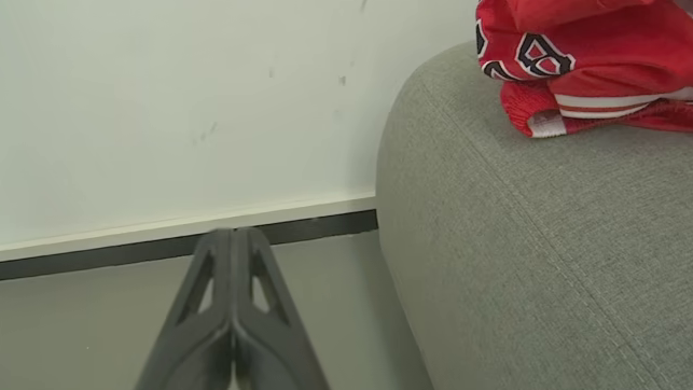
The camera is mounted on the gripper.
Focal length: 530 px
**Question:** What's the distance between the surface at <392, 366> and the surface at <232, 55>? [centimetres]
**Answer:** around 42.3 centimeters

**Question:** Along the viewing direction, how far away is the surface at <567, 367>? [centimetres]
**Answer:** around 28.4 centimeters

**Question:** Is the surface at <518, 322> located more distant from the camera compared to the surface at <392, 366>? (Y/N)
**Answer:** N

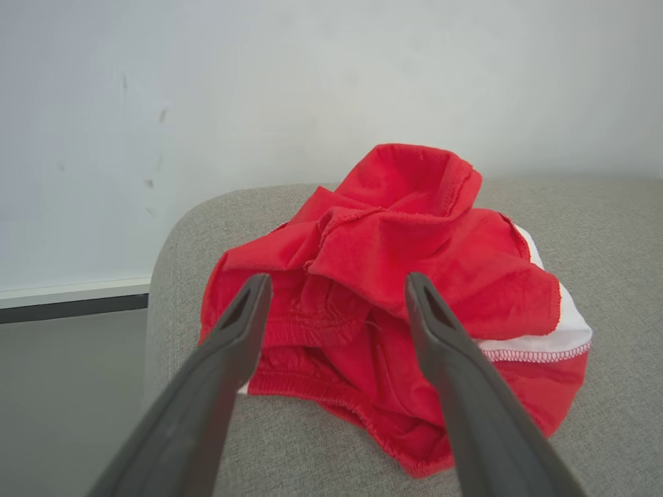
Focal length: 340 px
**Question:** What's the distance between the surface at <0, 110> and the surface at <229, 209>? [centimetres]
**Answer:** around 28.5 centimeters

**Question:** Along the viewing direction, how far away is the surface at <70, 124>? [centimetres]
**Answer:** around 37.9 centimeters

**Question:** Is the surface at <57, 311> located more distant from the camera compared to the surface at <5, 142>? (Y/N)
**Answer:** Y

